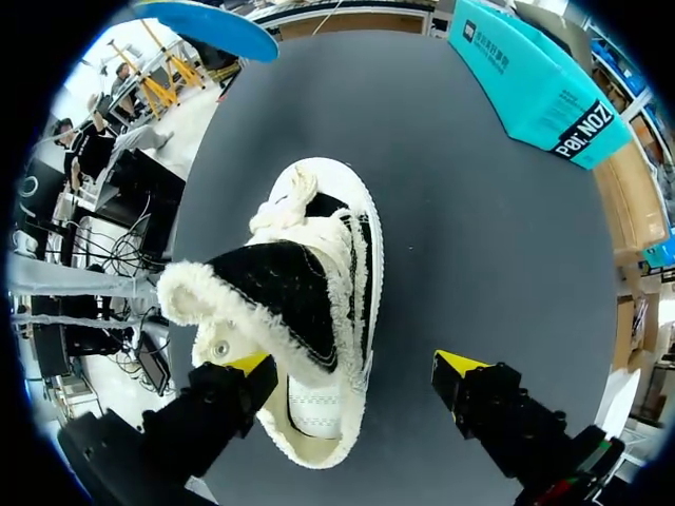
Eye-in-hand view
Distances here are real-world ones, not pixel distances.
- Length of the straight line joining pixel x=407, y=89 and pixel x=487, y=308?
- The estimated distance from pixel x=487, y=308 to pixel x=407, y=89 is 29.8cm.
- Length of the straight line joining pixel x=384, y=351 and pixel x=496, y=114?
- The estimated distance from pixel x=496, y=114 to pixel x=384, y=351 is 35.6cm.
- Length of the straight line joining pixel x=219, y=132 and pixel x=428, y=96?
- The estimated distance from pixel x=428, y=96 to pixel x=219, y=132 is 30.5cm.
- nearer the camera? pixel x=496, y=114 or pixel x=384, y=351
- Of pixel x=496, y=114 and pixel x=384, y=351, the camera is closer to pixel x=384, y=351.
